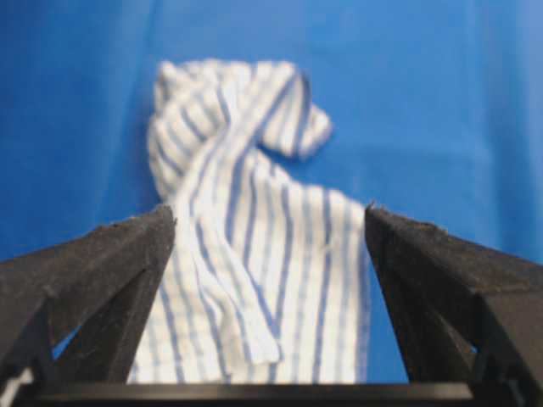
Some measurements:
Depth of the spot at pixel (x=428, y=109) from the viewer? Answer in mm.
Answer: 414 mm
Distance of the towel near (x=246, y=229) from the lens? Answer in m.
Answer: 0.376 m
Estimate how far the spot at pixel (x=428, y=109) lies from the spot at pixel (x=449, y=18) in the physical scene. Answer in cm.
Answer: 8.2 cm
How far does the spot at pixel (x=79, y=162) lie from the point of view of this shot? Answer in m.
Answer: 0.408 m
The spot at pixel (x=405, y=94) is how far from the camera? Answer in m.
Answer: 0.418 m
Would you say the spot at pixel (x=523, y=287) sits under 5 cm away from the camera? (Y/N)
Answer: N
